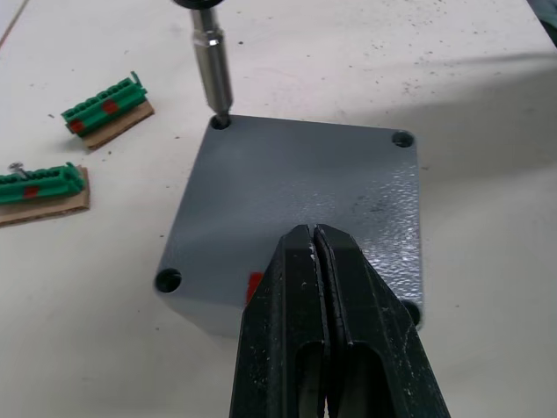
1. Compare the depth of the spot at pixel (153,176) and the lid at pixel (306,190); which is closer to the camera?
the lid at pixel (306,190)
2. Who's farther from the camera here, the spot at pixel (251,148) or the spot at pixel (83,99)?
the spot at pixel (83,99)
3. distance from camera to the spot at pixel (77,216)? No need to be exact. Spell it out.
eighteen centimetres
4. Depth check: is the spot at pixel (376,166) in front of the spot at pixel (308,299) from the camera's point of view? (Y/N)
N
